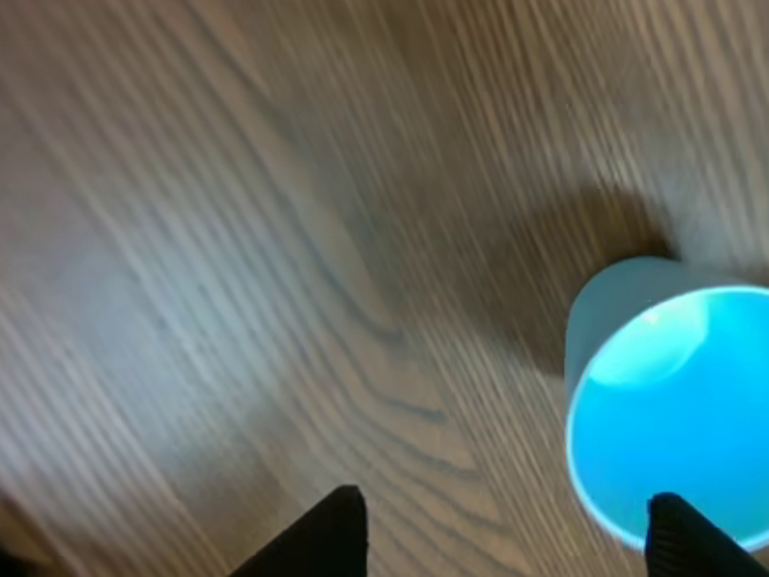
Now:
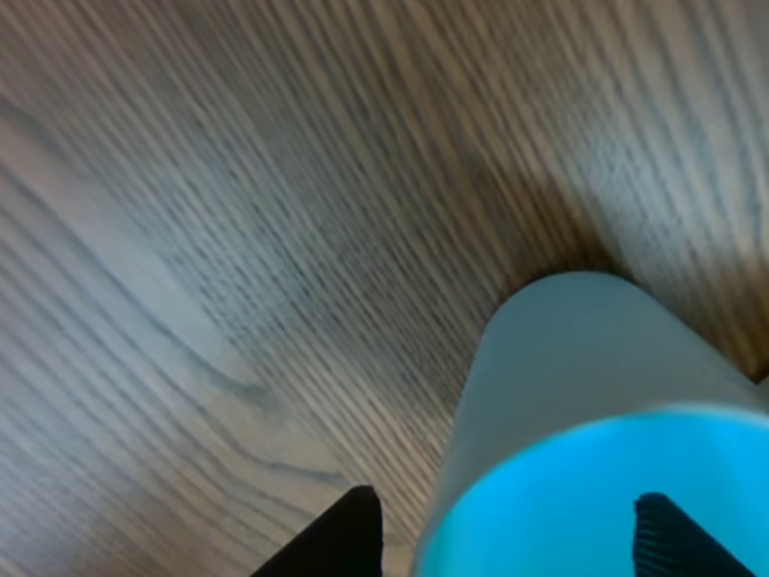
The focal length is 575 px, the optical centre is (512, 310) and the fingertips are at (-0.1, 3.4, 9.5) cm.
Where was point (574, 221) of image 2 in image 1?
[648, 221]
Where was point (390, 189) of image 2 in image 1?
[521, 184]
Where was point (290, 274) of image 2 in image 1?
[436, 242]
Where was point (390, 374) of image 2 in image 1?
[498, 331]
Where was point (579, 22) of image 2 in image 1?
[667, 84]
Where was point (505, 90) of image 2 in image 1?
[612, 125]
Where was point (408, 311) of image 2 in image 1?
[519, 280]
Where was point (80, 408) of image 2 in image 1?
[251, 338]
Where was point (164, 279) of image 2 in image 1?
[342, 238]
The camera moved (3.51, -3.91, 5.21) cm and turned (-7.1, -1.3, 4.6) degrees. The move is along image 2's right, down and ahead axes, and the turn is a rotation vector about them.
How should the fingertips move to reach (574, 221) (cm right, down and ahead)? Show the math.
Same point in image 1: (648, 221)
Lens distortion: small
Corrected for the turn = (648, 221) rotated by (7.1, 1.3, -4.6) degrees = (655, 134)
Disparity in y = 134 - 221 = -87 px
Pixels from centre = 134 - 310 = -176 px
Depth = (focal length * move down - pixels from centre * move ahead) / disparity = (575 * (-3.91) - (-176) * 5.21) / (-87) = (-2248.25 - (-916.96)) / (-87) = -1331.29 / (-87) = 15.3 cm
Right of the camera = (x - centre x) * depth / focal length = (574 - 512) * 15.3 / 575 = 1.6 cm
Down from the camera = (y - centre y) * depth / focal length = (221 - 310) * 15.3 / 575 = -2.4 cm
Offset = (right, down, depth) - fingertips = (1.6, -2.4, 15.3) - (-0.1, 3.4, 9.5) = (1.7, -5.8, 5.8) cm
Would the fingertips close on that exact spot? no
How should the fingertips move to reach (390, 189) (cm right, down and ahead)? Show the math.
Same point in image 1: (521, 184)
Lens distortion: small
Corrected for the turn = (521, 184) rotated by (7.1, 1.3, -4.6) degrees = (521, 106)
Disparity in x = 521 - 390 = 131 px
Pixels from centre = 521 - 512 = 9 px
Depth = (focal length * move right - pixels from centre * move ahead) / disparity = (575 * 3.51 - 9 * 5.21) / 131 = (2018.25 - 46.89) / 131 = 1971.36 / 131 = 15.0 cm
Right of the camera = (x - centre x) * depth / focal length = (390 - 512) * 15.0 / 575 = -3.2 cm
Down from the camera = (y - centre y) * depth / focal length = (189 - 310) * 15.0 / 575 = -3.2 cm
Offset = (right, down, depth) - fingertips = (-3.2, -3.2, 15.0) - (-0.1, 3.4, 9.5) = (-3.1, -6.6, 5.5) cm
Would the fingertips close on that exact spot? no
